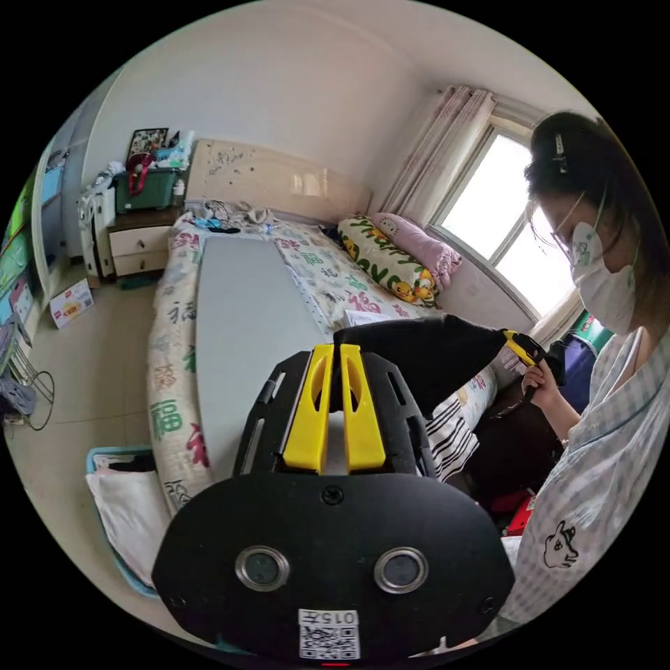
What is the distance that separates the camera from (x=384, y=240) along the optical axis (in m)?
1.73

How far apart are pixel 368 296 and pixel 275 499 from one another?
4.618 feet

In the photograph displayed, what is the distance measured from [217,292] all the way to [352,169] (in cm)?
238.7

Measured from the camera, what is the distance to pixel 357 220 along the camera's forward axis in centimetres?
186.4

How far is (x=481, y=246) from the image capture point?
1701 mm

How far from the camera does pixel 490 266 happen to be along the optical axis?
1.60 metres

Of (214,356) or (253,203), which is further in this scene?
(253,203)

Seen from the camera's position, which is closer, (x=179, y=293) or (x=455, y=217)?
(x=179, y=293)

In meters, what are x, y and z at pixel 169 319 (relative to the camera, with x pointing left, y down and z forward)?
(0.683, -0.092, 0.620)

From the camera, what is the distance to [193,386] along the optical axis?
0.51m

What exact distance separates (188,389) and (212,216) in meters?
1.45

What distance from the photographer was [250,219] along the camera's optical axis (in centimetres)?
141.1

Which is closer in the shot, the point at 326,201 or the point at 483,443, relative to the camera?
the point at 483,443

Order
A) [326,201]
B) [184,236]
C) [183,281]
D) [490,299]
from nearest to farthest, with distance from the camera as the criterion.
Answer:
[183,281] < [184,236] < [490,299] < [326,201]

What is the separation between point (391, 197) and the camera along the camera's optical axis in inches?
80.74

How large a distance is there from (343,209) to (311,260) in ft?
4.95

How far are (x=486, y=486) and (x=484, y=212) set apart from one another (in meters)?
2.74

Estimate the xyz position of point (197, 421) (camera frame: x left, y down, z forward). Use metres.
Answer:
(0.404, 0.229, 0.450)

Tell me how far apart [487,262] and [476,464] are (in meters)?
1.97

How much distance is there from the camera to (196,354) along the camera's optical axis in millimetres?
574

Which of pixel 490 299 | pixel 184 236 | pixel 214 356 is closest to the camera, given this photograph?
pixel 214 356

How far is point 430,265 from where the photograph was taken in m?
1.51

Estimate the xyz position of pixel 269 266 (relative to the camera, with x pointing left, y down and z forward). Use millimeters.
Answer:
(417, -462, 1116)
